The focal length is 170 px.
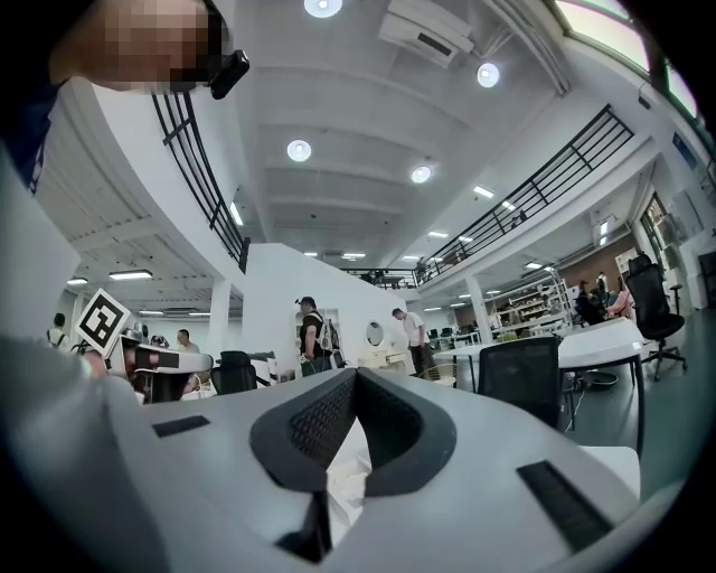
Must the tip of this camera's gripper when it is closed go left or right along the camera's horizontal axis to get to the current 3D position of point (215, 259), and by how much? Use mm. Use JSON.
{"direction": "left", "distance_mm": 2350}

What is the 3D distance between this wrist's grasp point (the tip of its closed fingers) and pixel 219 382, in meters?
2.01

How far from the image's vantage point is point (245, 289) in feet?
11.74

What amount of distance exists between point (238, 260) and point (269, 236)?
11.520 ft

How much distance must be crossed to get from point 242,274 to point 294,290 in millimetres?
1300

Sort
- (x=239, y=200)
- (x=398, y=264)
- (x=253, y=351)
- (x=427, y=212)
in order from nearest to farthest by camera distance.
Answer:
1. (x=253, y=351)
2. (x=239, y=200)
3. (x=427, y=212)
4. (x=398, y=264)

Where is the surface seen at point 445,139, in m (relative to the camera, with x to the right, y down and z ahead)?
(2.678, -4.443, 3.838)

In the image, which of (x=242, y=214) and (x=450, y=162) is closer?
(x=450, y=162)

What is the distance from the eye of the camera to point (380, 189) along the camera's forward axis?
593.0 cm

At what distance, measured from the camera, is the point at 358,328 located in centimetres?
381.2

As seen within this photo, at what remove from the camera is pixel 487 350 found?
0.87 m

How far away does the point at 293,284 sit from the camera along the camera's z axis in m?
3.86

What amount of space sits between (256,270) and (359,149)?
4.67 m

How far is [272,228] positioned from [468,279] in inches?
314.81

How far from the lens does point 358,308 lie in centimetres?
401.7

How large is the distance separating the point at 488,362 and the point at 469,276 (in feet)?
14.14

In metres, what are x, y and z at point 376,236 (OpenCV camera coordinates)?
(0.939, -2.464, 8.442)

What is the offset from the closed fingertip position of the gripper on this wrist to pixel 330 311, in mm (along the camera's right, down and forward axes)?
(-629, 574, 3699)

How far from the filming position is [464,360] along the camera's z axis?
2.42m

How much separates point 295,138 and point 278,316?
4950 millimetres

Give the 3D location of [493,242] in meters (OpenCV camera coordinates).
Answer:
(3.420, -1.064, 3.501)

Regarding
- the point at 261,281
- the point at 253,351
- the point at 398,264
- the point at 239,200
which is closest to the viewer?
the point at 253,351

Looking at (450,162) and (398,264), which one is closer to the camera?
(450,162)

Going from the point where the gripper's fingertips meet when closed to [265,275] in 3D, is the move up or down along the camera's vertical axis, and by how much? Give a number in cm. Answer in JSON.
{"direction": "up", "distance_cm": 26.4}

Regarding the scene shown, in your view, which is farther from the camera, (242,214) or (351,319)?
(242,214)

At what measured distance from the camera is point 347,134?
12.866ft

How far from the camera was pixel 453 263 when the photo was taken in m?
5.28
